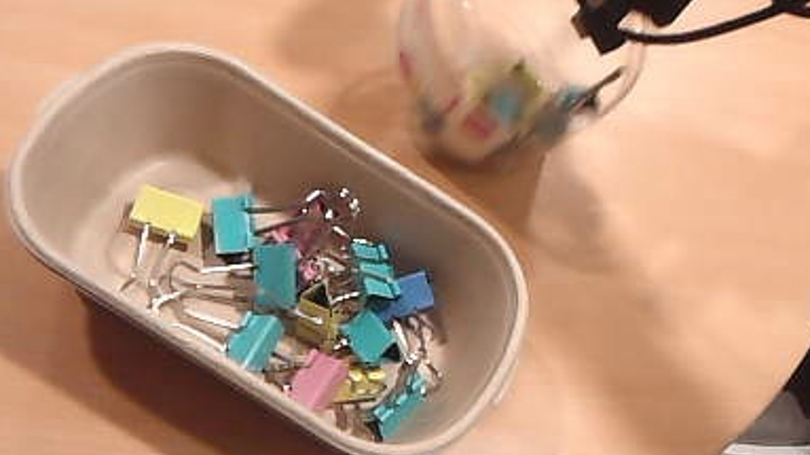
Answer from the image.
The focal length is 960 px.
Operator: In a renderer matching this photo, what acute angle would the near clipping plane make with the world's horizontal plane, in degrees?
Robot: 36
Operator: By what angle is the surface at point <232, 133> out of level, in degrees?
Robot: 74
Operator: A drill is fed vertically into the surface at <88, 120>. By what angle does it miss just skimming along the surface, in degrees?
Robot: 19
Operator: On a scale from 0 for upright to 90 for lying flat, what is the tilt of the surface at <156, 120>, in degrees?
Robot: 19
